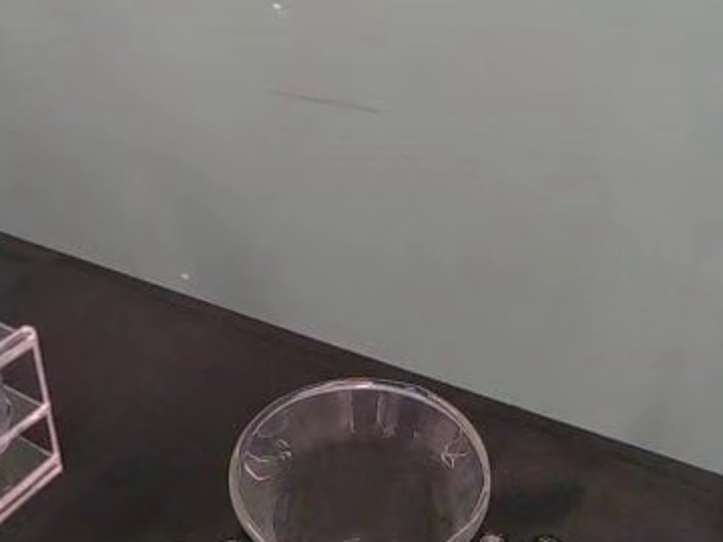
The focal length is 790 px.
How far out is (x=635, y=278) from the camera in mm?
748

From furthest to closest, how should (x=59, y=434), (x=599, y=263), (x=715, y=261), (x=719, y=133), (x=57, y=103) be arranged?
(x=57, y=103)
(x=599, y=263)
(x=715, y=261)
(x=719, y=133)
(x=59, y=434)

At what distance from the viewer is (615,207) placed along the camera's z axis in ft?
2.345

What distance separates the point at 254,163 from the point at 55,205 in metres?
0.343

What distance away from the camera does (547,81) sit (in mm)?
676

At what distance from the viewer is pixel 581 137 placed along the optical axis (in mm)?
691

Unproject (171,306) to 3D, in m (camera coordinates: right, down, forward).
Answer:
(-0.105, 0.019, 0.436)

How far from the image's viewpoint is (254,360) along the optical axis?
0.402m

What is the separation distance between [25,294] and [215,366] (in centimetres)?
13.1

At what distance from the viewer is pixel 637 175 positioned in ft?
2.262

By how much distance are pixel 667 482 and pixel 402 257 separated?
1.680 feet

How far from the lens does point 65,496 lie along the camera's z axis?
327mm

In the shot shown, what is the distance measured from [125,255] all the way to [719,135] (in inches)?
28.29

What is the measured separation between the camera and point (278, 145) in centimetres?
83.0

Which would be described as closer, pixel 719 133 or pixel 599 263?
pixel 719 133

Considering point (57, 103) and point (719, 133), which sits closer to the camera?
point (719, 133)

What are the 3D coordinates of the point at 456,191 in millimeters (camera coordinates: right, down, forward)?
(92, -78, 773)

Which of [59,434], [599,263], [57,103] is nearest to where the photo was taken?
[59,434]

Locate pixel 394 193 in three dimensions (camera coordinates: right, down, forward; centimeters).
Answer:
(3.3, -7.9, 80.3)

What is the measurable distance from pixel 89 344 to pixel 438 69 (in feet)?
1.412

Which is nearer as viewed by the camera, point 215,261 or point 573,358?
point 573,358

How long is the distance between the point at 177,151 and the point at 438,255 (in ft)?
1.055

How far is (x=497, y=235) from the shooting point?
0.782m
